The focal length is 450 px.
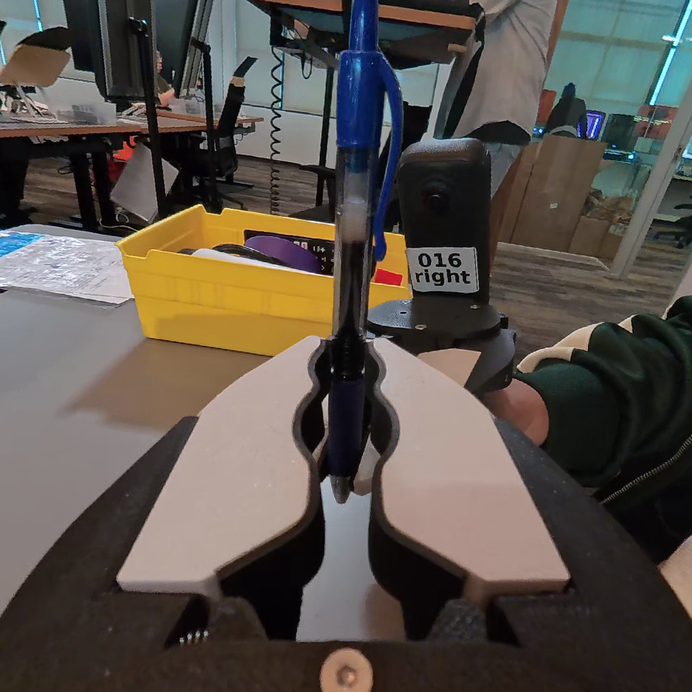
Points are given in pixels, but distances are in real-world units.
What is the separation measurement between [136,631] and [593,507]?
7.1 centimetres

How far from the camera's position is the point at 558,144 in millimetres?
3951

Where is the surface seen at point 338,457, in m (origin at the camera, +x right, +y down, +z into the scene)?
(-0.002, 0.037, 0.142)

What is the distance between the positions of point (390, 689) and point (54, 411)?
39.7 cm

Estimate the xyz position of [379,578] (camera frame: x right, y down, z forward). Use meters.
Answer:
(0.006, 0.041, 0.075)

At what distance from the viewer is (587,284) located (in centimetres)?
349.0

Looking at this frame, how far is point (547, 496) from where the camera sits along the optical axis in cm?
7.4

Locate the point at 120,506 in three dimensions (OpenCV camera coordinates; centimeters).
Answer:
(-3.8, 2.8, 7.4)

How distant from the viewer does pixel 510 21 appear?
5.686 ft

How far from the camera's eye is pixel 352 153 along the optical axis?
105mm

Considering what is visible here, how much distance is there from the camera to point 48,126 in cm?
219.7

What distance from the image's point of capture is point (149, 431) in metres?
0.35

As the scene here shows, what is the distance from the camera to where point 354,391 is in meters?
0.13

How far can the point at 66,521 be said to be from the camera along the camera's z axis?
10.69 inches
